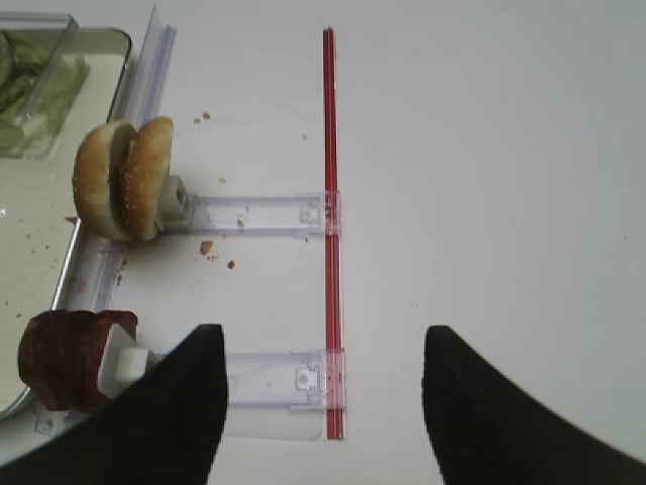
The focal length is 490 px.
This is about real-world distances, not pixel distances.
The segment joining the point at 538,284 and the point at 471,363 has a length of 295 millimeters.
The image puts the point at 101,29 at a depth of 477 millimeters.
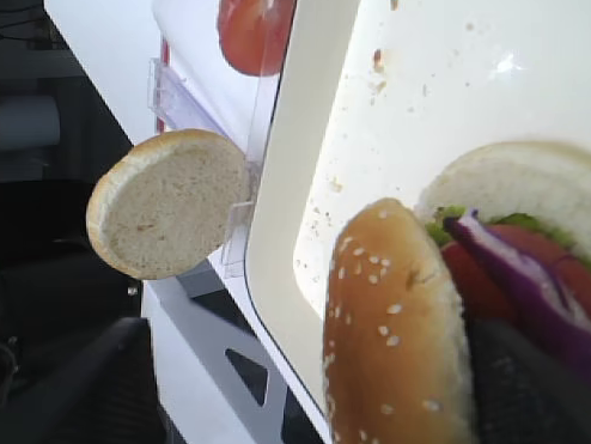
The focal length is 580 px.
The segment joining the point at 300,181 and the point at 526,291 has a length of 158 millimeters.
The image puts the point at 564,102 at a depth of 164 millimeters.
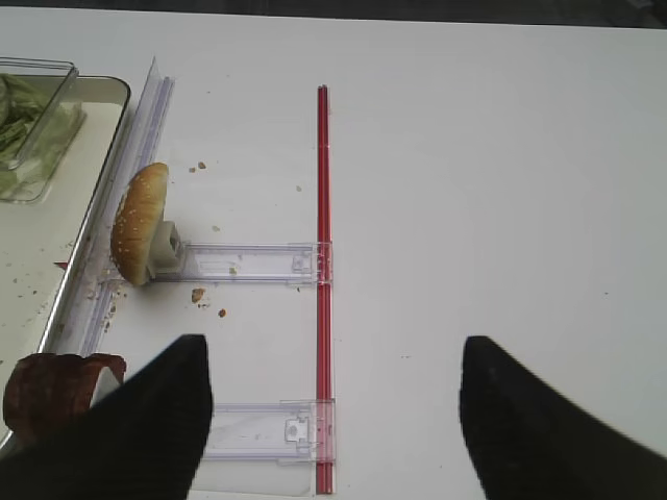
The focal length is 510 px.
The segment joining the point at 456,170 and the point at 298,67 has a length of 220 millimeters.
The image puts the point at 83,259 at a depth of 399 millimeters.
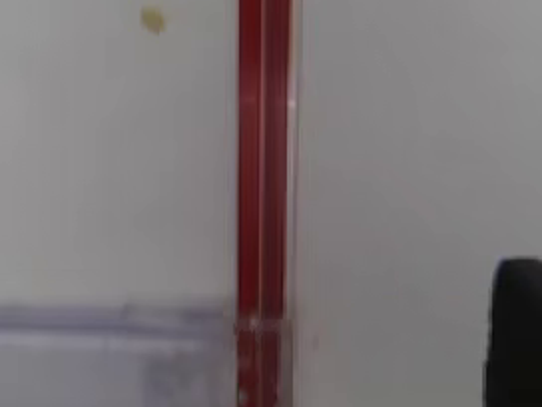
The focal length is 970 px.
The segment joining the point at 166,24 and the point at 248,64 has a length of 18 millimeters.
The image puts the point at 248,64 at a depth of 193 millimeters.
